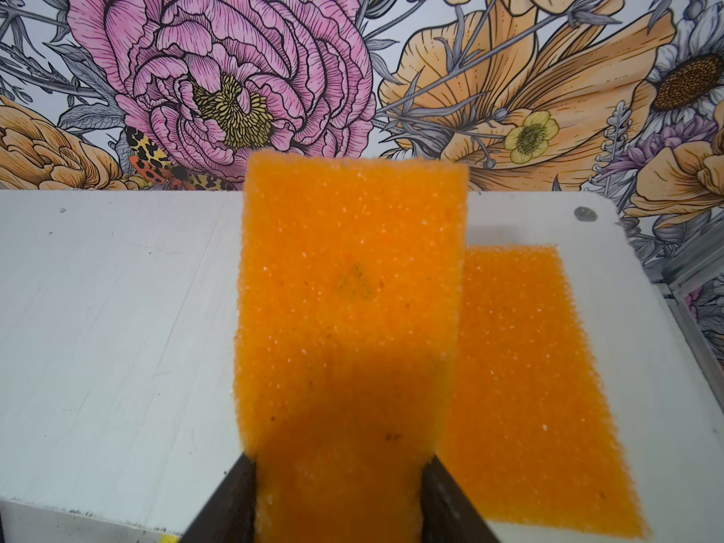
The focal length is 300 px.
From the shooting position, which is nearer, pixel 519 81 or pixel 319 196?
pixel 319 196

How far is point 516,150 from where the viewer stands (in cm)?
42.5

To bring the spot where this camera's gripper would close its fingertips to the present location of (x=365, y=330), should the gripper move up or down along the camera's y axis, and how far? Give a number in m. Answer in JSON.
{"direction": "up", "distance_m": 0.039}

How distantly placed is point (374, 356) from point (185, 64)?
1.373 feet

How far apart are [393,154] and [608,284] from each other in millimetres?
313

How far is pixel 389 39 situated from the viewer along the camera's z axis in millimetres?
332

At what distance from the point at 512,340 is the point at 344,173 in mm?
104

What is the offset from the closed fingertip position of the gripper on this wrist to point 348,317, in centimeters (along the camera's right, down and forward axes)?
(0.5, -4.3, -0.6)

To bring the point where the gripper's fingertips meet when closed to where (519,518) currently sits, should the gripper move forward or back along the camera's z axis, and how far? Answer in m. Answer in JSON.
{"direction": "forward", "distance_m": 0.018}

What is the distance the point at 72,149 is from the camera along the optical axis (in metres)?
0.43

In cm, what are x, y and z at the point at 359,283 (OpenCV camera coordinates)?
(-0.1, 0.4, 8.6)

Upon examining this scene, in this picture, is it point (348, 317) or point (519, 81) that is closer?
point (348, 317)

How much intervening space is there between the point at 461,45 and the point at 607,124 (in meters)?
0.21

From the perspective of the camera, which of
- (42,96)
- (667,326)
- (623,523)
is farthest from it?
(42,96)

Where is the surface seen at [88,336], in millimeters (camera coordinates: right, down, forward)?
(-169, 37, 171)

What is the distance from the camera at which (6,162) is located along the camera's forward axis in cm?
45.3

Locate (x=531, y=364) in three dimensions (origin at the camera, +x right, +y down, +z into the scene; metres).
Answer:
(0.071, 0.038, 0.134)

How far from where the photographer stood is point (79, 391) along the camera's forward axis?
0.502 ft

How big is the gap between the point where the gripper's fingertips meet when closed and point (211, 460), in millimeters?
81

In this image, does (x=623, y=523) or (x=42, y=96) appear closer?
(x=623, y=523)

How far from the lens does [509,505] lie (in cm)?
11.0

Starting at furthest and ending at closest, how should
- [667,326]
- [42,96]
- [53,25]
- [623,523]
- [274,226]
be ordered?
[42,96] → [53,25] → [667,326] → [623,523] → [274,226]

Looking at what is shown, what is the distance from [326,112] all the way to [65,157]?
16.64 inches

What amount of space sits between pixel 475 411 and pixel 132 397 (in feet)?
0.56

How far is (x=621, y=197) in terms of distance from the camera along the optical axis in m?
0.48

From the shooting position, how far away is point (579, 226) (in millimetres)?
199

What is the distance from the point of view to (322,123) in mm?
400
